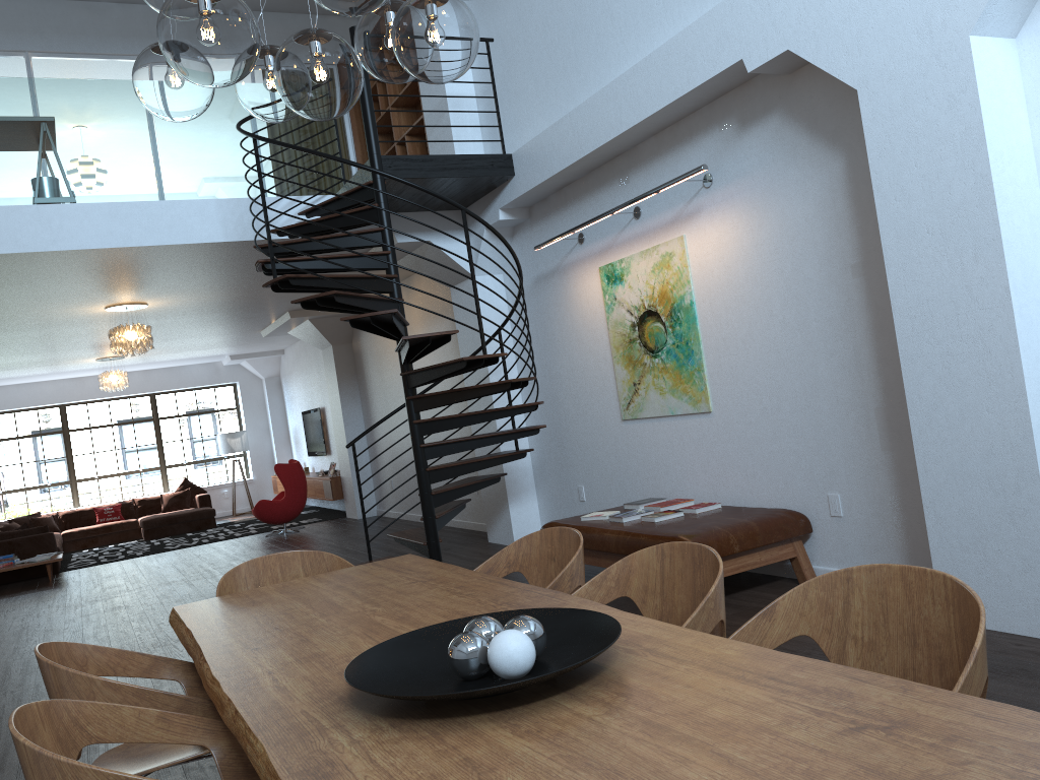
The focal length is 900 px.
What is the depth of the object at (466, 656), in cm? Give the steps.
Edges: (468, 632), (468, 680)
Physical size ≈ 10.2 cm
Size in pixels = 680 − 632 = 48 px
Depth = focal length × physical size ÷ size in pixels = 900 × 10.2 ÷ 48 = 191.2 cm
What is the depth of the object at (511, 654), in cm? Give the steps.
Edges: (511, 629), (511, 679)
Physical size ≈ 10.4 cm
Size in pixels = 679 − 629 = 50 px
Depth = focal length × physical size ÷ size in pixels = 900 × 10.4 ÷ 50 = 187.2 cm
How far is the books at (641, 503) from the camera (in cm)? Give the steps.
Edges: (622, 507), (665, 498)
Physical size ≈ 30.9 cm
Size in pixels = √((665 − 622)² + (507 − 498)²) = 44 px
Depth = focal length × physical size ÷ size in pixels = 900 × 30.9 ÷ 44 = 632.0 cm
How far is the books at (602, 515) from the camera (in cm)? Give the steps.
Edges: (580, 517), (620, 513)
Physical size ≈ 27.3 cm
Size in pixels = √((620 − 580)² + (517 − 513)²) = 40 px
Depth = focal length × physical size ÷ size in pixels = 900 × 27.3 ÷ 40 = 614.2 cm
